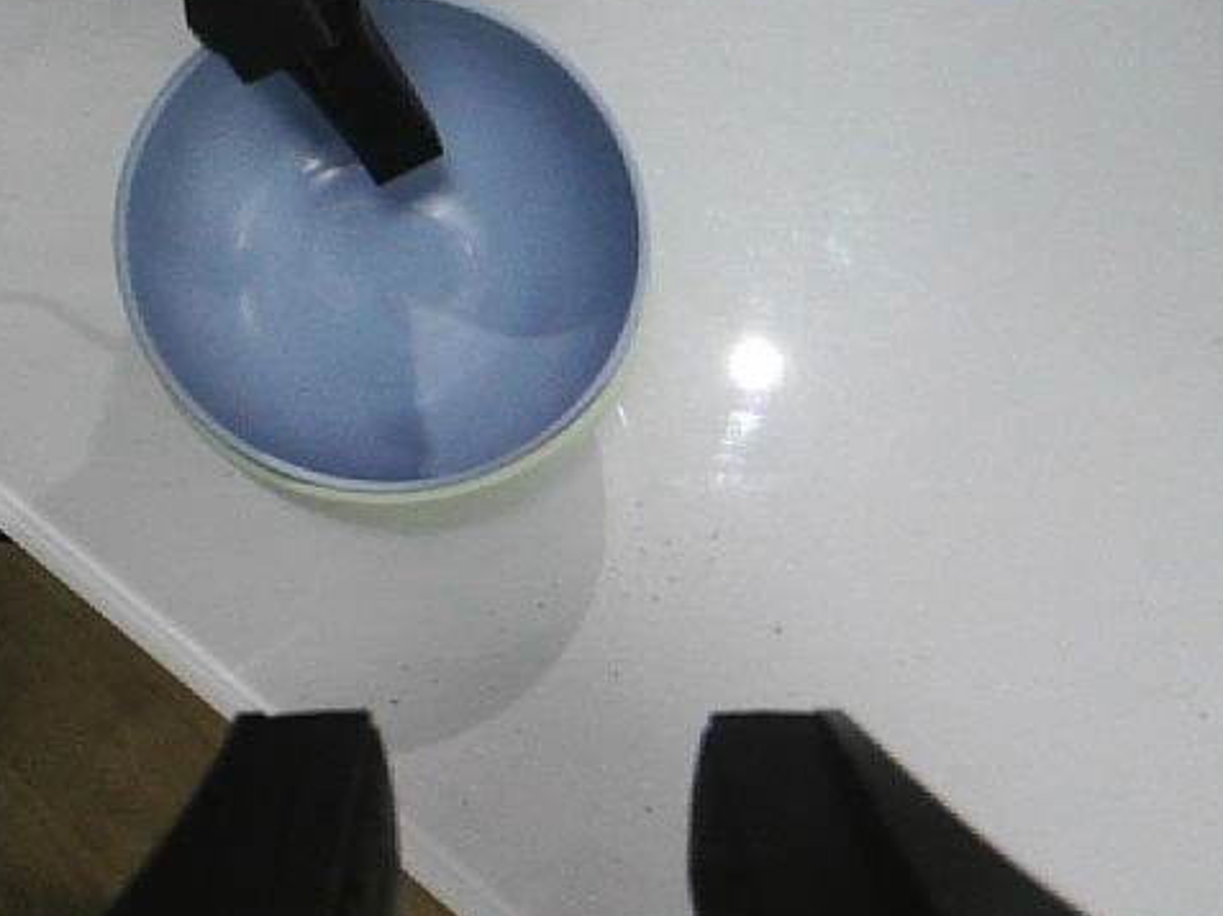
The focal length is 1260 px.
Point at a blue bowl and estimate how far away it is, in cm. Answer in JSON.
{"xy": [403, 337], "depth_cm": 37.7}
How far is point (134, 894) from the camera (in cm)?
8.2
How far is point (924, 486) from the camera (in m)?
0.37
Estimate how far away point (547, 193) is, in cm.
36.6
